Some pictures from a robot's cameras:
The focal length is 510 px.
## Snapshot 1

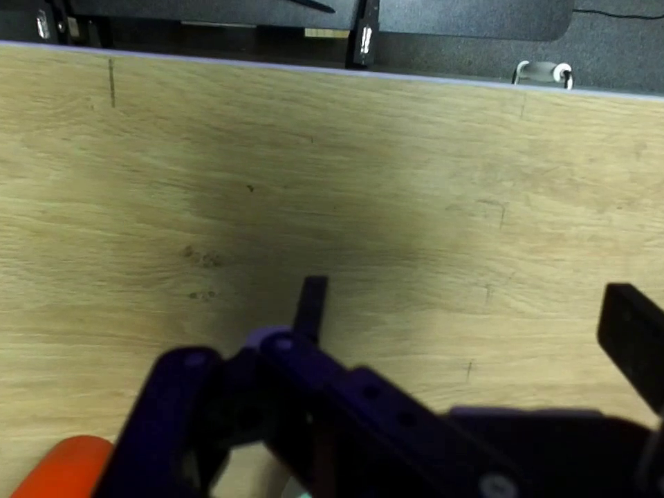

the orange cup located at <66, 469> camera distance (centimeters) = 34.0
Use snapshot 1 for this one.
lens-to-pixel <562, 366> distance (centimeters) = 38.1
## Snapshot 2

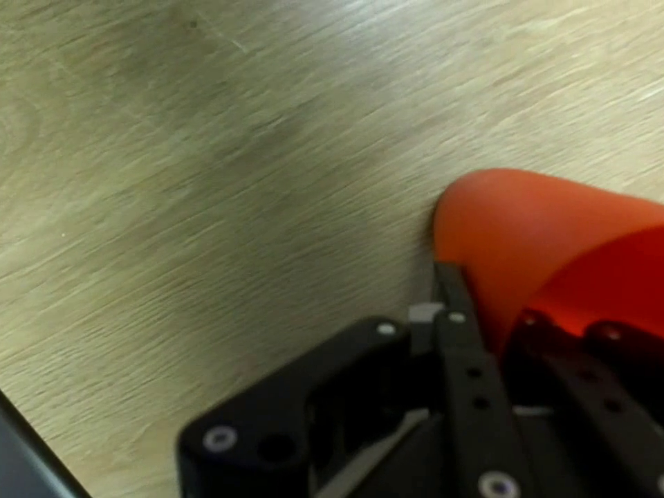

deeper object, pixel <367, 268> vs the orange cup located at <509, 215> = pixel <367, 268>
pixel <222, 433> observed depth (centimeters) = 8.8
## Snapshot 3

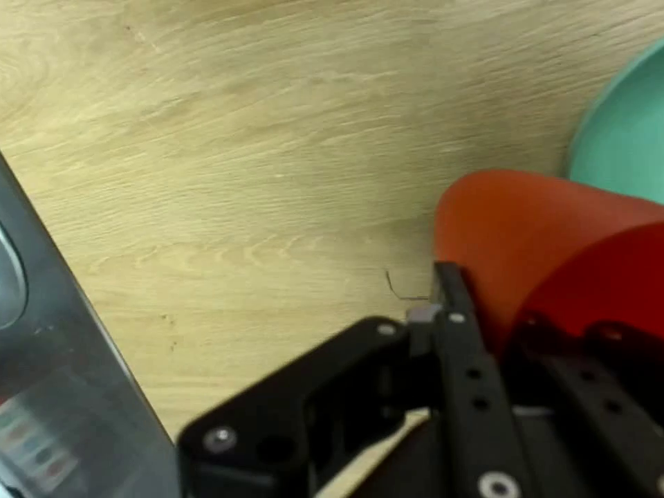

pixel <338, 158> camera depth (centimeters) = 33.5
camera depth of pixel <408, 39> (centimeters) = 28.6
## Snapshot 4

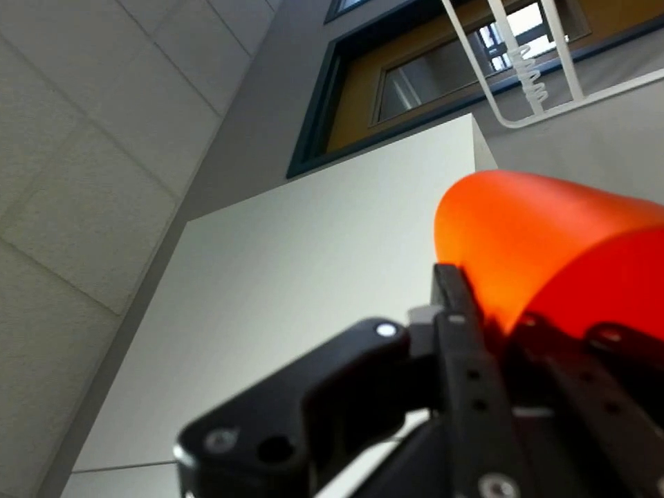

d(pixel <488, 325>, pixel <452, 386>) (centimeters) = 4.6
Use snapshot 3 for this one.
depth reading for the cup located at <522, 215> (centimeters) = 15.1
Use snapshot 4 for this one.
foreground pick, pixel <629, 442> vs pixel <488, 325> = pixel <629, 442>
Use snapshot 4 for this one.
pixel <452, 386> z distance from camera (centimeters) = 9.3
